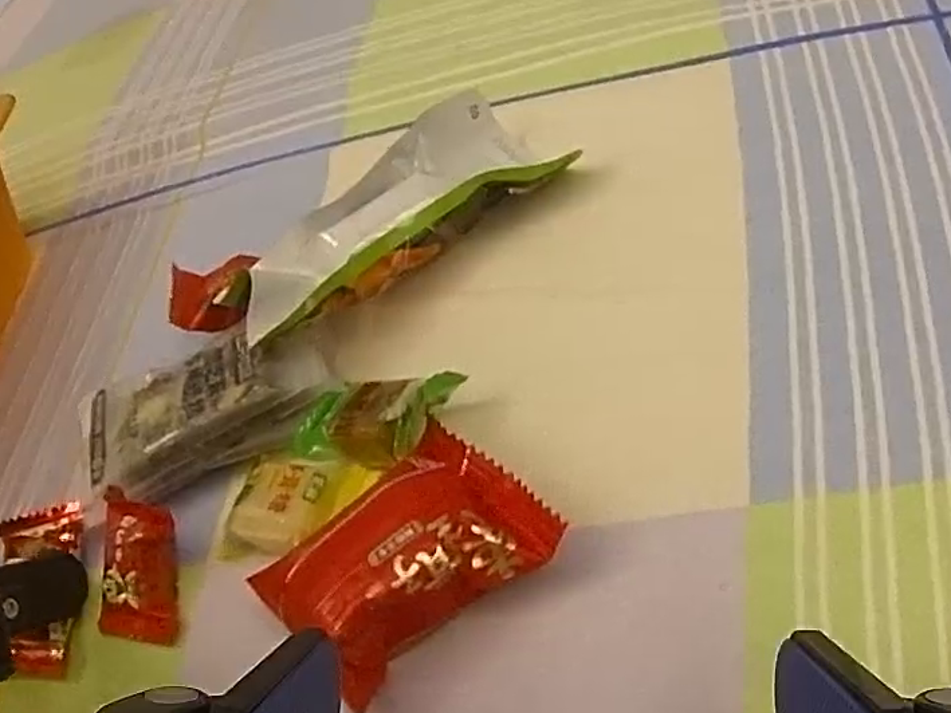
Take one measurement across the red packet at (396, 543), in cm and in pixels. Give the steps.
Real size ≈ 3.3 cm
Edges: (359, 500), (455, 612)
Size in pixels = √((455 − 359)² + (612 − 500)²) = 148 px
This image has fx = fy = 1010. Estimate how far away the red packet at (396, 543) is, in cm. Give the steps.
Distance from the camera = focal length × real size ÷ size in pixels = 1010 × 3.3 ÷ 148 = 22.5 cm
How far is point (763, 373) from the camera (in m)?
0.245
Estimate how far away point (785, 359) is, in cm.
24.5
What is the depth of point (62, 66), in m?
0.520
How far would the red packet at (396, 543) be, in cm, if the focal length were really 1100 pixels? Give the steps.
Distance from the camera = focal length × real size ÷ size in pixels = 1100 × 3.3 ÷ 148 = 24.5 cm
